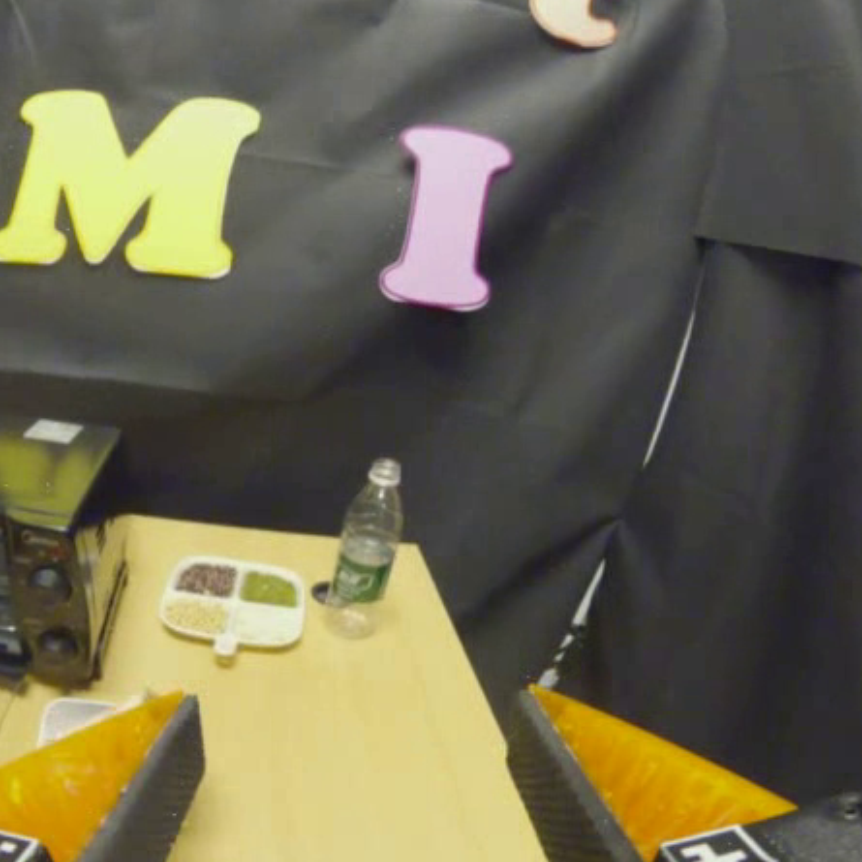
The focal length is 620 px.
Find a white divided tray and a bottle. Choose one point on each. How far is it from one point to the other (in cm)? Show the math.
White divided tray: pixel (225, 618), depth: about 64.4 cm
Bottle: pixel (372, 522), depth: about 63.7 cm
Gap across the image: about 19.8 cm
Depth gap = 64.4 - 63.7 = 0.7 cm
Total distance = sqrt(gap across the image^2 + depth gap^2) = sqrt(19.8^2 + 0.7^2) = 19.8 cm
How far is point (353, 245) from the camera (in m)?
0.803
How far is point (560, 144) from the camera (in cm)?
74.8
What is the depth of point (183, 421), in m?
0.864
